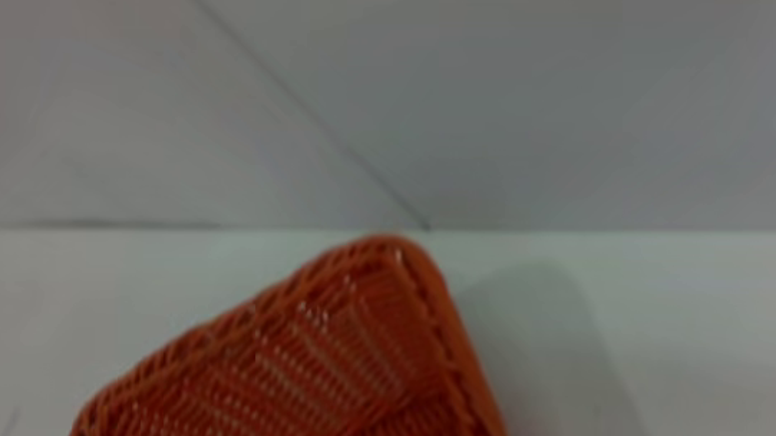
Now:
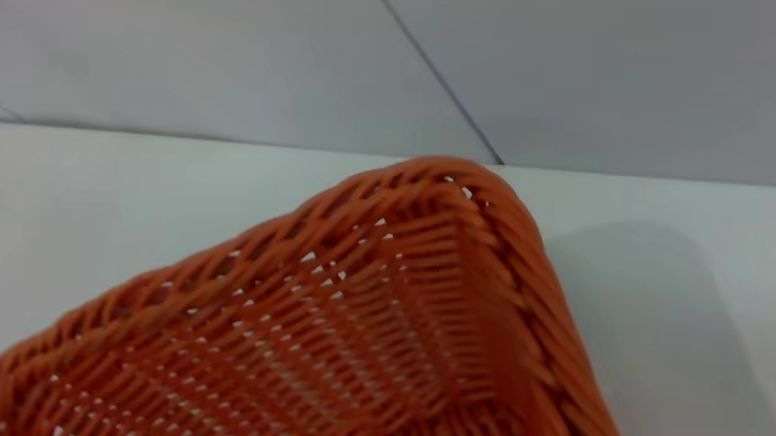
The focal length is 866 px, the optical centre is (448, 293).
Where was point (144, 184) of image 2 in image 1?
[162, 282]
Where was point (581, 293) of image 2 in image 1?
[487, 330]
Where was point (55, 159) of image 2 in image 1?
[87, 269]
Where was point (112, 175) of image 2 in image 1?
[136, 278]
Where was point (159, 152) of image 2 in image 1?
[172, 256]
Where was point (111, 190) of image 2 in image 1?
[136, 289]
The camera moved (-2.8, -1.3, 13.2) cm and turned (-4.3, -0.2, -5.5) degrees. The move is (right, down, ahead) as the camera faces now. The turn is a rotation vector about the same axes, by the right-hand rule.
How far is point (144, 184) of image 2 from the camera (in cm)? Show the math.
In image 1: (162, 282)
Lens distortion: small
Without the rotation = (162, 282) rotated by (4.3, 0.2, 5.5) degrees = (169, 190)
Disparity in x = 169 - 144 = 25 px
Pixels from centre = 169 - 448 = -279 px
Depth = (focal length · move right - pixels from centre · move ahead) / disparity = (866 · (-2.8) - (-279) · 13.2) / 25 = (-2424.8 - (-3682.8)) / 25 = 1258 / 25 = 50.3 cm
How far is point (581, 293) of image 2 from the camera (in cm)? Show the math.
In image 1: (487, 330)
Lens distortion: small
Without the rotation = (487, 330) rotated by (4.3, 0.2, 5.5) degrees = (489, 269)
Disparity in x = 489 - 581 = -92 px
Pixels from centre = 489 - 448 = 41 px
Depth = (focal length · move right - pixels from centre · move ahead) / disparity = (866 · (-2.8) - 41 · 13.2) / (-92) = (-2424.8 - 541.2) / (-92) = -2966 / (-92) = 32.2 cm
